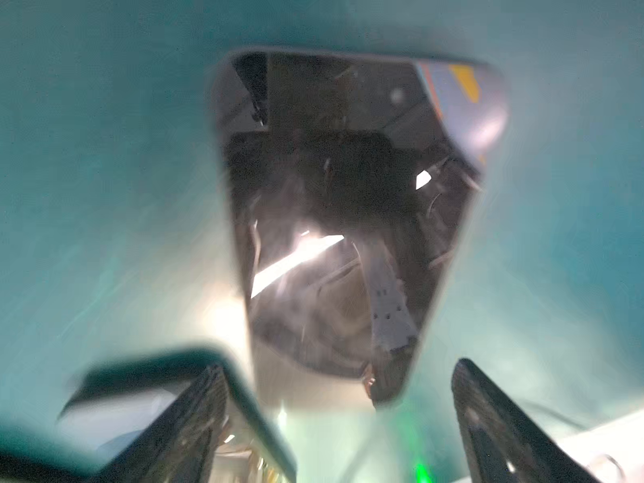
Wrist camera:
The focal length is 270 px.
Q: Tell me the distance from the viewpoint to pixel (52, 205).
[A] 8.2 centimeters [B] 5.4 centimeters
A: [A]
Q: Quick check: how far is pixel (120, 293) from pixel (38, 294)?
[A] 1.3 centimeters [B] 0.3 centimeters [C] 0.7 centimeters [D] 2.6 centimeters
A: [D]
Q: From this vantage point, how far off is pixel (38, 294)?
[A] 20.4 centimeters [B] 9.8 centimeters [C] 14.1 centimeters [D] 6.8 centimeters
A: [B]
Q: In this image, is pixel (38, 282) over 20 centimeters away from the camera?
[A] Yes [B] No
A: [B]
